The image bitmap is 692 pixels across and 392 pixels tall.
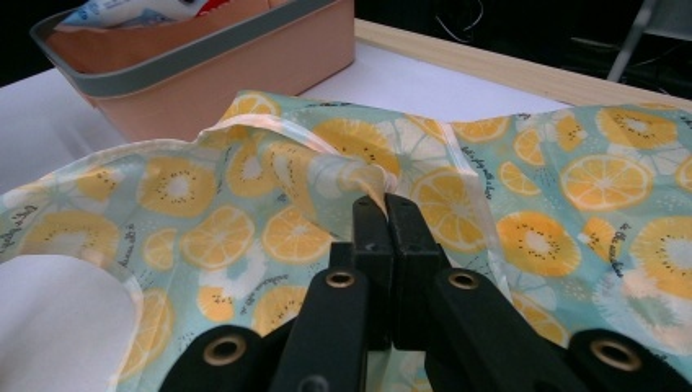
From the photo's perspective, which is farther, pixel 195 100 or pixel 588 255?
pixel 195 100

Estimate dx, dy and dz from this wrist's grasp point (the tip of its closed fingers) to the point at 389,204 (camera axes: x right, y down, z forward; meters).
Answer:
(0.004, -0.004, -0.007)

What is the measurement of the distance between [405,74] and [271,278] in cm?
25.6

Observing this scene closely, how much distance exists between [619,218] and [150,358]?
0.283 meters

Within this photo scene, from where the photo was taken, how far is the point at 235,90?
1.008 feet

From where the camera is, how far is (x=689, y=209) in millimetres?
204

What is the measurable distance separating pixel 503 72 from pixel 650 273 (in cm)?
25.7

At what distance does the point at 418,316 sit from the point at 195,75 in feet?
0.868

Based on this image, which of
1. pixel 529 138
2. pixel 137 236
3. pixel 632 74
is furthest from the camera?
pixel 632 74

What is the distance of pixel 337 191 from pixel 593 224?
17.4cm

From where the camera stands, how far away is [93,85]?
0.239 meters

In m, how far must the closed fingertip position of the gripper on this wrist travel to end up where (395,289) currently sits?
0.036

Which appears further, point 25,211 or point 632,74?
point 632,74

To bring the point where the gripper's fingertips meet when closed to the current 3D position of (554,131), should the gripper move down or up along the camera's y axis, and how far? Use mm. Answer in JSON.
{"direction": "up", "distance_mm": 54}

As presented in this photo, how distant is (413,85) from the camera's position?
35.1 centimetres

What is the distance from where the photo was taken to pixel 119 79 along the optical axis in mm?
239

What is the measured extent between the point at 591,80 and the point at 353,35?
0.812 ft

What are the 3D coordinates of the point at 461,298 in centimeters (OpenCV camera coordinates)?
(2.1, 1.8, 6.3)

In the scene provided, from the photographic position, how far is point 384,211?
0.337ft

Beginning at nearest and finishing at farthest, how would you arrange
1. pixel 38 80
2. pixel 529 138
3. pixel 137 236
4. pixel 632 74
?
pixel 137 236 < pixel 529 138 < pixel 38 80 < pixel 632 74

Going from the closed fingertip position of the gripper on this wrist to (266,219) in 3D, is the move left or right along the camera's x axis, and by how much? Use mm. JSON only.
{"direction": "left", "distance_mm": 61}

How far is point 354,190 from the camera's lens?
13.0 cm

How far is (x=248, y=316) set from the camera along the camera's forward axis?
0.656ft

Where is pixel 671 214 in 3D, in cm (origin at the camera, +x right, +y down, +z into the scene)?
(19.0, 1.1, 20.5)

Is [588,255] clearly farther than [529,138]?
No

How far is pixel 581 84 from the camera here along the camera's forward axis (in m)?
0.355

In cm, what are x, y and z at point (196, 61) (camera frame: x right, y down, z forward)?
(-11.2, -10.1, 26.6)
